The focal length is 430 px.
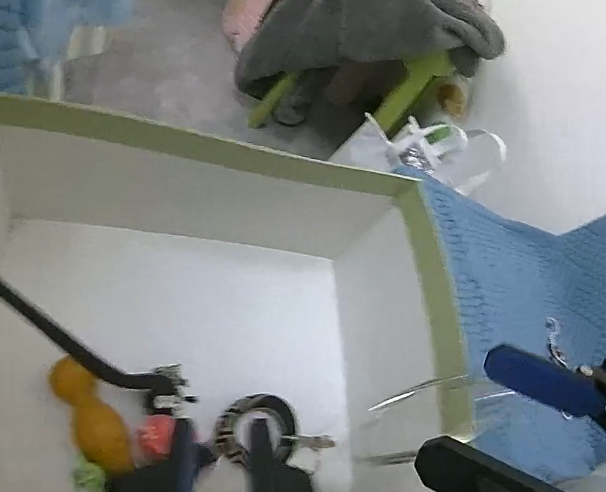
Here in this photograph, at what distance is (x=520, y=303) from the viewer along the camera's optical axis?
1.584ft

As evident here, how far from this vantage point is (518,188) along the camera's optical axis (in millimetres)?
821

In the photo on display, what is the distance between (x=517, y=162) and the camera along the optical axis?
0.830 m

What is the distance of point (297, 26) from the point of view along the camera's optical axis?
2.623 feet

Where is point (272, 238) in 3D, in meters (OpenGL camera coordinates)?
(-0.021, 0.005, -0.295)

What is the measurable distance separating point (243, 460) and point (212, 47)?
115.1 cm

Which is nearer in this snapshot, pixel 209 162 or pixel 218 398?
pixel 209 162

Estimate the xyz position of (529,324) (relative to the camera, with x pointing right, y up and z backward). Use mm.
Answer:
(283, -82, -477)

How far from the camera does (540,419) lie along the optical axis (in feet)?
1.347

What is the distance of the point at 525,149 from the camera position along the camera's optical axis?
0.810 meters

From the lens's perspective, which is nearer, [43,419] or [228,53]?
[43,419]

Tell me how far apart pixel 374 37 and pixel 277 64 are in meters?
0.246

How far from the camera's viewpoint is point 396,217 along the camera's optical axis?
0.267 meters

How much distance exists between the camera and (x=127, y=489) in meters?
0.074

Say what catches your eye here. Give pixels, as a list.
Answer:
- striped ring (228, 433)

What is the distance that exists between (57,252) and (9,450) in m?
0.123

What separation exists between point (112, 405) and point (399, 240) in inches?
7.60

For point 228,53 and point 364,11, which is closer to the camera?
point 364,11
